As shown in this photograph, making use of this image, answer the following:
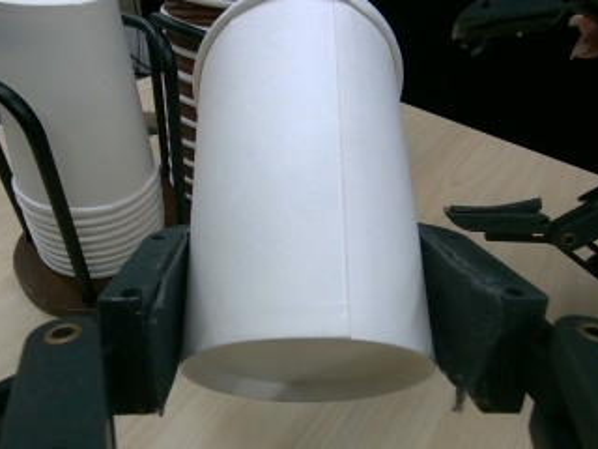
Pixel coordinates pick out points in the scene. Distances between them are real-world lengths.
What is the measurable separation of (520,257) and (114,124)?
0.927 ft

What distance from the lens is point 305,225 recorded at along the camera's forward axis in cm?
7.5

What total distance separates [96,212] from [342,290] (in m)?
0.162

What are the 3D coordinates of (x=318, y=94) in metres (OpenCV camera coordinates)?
(0.004, -0.027, 0.086)

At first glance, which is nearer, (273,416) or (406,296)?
(406,296)

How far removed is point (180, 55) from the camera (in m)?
0.221

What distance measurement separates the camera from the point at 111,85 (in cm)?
17.2

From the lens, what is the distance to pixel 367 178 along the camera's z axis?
0.084 m

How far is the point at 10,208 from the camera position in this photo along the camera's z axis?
270 mm

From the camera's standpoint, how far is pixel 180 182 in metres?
0.222

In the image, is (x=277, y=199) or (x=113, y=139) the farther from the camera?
(x=113, y=139)

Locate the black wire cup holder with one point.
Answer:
(47, 154)

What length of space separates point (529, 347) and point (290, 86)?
65mm

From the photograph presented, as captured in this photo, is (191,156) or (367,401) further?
(191,156)

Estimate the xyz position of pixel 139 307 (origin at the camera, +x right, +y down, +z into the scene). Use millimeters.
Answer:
(-26, 14, 64)

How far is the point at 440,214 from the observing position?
32.8cm

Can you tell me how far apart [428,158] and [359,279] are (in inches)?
13.71

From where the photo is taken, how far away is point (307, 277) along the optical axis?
7.1 centimetres
